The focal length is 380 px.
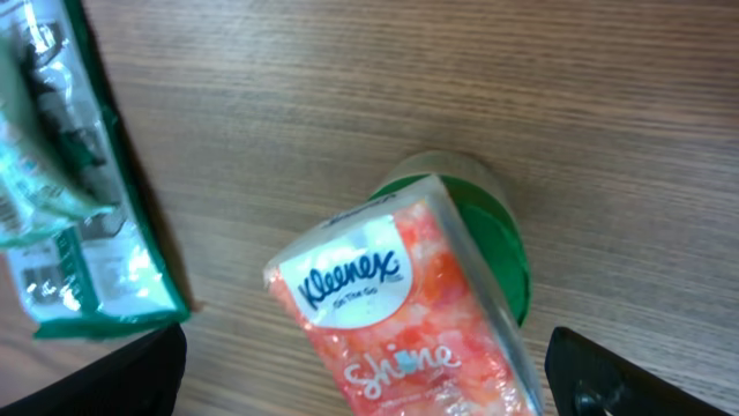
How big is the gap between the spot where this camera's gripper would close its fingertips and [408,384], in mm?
21

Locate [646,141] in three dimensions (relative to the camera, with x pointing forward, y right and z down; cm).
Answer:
(16.8, 12.7, -3.0)

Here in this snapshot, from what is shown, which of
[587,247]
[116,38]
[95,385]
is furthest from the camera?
[116,38]

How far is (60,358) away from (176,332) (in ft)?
1.105

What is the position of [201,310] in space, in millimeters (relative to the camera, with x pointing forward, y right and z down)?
(265, -117, 73)

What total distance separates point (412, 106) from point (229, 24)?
0.352 ft

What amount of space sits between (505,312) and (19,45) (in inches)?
11.34

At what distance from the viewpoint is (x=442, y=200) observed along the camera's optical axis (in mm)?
94

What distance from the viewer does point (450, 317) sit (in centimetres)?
9.4

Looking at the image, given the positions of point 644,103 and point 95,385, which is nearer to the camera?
point 95,385

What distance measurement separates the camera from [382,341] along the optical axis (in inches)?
3.96

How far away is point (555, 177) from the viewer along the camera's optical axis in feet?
0.595

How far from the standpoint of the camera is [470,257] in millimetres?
95

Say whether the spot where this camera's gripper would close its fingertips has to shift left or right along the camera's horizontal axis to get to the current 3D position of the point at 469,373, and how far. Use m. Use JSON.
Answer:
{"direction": "right", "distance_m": 0.027}

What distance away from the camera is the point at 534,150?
18.0 centimetres

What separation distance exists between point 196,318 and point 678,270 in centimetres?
29.2

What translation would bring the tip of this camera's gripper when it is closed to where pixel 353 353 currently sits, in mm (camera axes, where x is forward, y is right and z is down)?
(9, -3, 6)

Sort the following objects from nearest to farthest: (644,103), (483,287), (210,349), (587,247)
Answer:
(483,287)
(644,103)
(587,247)
(210,349)

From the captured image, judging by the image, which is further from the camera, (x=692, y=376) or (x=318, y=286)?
(x=692, y=376)

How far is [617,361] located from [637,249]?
139 mm

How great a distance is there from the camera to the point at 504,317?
0.314ft

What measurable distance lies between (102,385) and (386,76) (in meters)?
0.165

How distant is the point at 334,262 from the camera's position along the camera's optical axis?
0.097 metres

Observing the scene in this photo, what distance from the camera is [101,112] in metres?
0.224

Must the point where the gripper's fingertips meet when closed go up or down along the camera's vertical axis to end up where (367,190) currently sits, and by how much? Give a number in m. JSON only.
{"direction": "up", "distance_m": 0.044}

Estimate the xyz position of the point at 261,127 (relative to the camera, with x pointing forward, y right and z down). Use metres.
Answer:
(0.211, -0.059, -0.045)

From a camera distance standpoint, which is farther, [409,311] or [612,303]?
[612,303]
